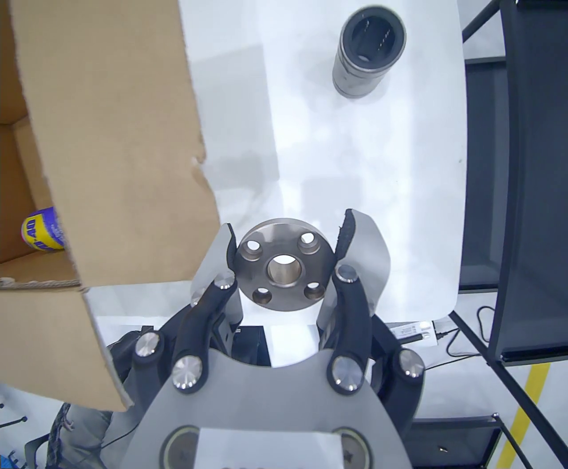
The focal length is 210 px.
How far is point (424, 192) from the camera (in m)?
0.242
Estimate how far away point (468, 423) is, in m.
0.898
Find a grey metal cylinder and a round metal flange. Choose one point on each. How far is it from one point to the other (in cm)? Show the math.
Grey metal cylinder: pixel (373, 34), depth ≈ 16.9 cm
Round metal flange: pixel (267, 253), depth ≈ 10.8 cm
Offset in the image plane ≈ 20.0 cm
Depth offset = 16.9 − 10.8 = 6.1 cm
Straight-line distance = √(offset in the image plane² + depth offset²) = √(20.0² + 6.1²) = 20.9 cm
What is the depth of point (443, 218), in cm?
24.5
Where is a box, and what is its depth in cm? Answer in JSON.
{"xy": [103, 141], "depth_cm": 12.3}
